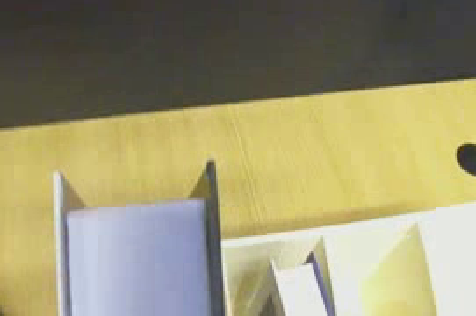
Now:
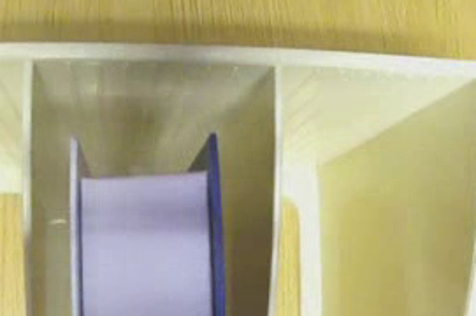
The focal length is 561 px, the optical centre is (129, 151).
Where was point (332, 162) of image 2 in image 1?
[365, 285]
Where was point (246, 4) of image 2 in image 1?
[293, 204]
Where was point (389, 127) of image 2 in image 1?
[383, 257]
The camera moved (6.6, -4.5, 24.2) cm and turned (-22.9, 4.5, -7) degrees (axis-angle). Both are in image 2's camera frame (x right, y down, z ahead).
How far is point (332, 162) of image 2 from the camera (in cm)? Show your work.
Same point in image 1: (365, 285)
Lens distortion: too large to triangulate
Estimated depth ≈ 31.2 cm
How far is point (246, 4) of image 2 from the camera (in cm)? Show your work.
Same point in image 1: (293, 204)
Lens distortion: too large to triangulate
Estimated depth ≈ 38.0 cm
